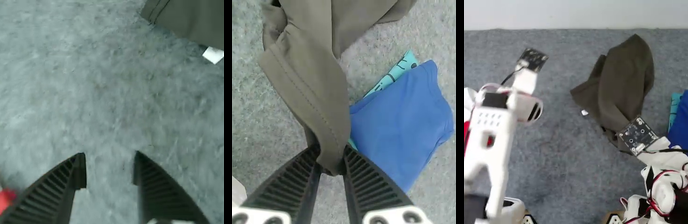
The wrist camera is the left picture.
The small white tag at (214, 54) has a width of 1.7 cm.
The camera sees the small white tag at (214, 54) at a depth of 22.2 cm.
